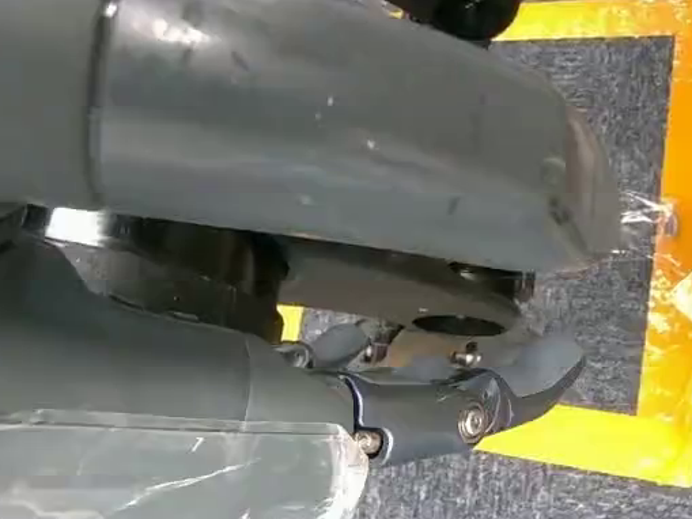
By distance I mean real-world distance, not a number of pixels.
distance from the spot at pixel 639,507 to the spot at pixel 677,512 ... 4 cm
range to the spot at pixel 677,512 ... 57 cm
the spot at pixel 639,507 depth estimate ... 59 cm
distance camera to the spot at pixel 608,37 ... 74 cm
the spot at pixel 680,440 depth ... 59 cm
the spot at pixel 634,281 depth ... 65 cm
